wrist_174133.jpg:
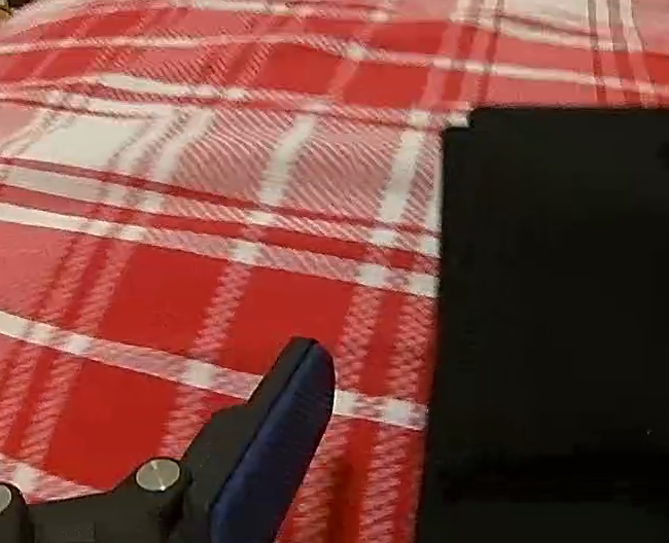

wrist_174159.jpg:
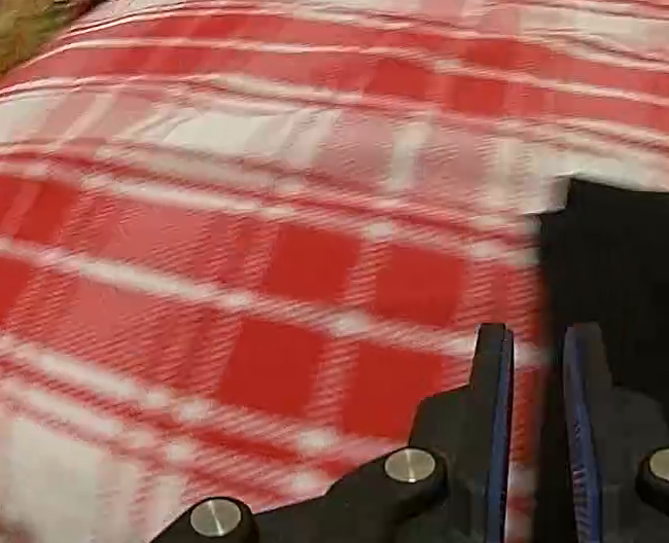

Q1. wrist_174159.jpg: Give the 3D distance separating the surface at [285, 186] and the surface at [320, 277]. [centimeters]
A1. 4.5 centimetres

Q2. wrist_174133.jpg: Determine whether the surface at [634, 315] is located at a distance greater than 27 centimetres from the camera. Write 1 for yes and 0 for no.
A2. 0

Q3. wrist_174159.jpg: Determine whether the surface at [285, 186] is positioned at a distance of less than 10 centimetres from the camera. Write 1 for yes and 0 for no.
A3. 0

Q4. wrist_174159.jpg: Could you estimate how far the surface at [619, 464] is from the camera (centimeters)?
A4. 7.9 centimetres

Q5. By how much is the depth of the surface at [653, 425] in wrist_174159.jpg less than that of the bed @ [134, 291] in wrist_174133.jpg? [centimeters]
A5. 9.3 centimetres

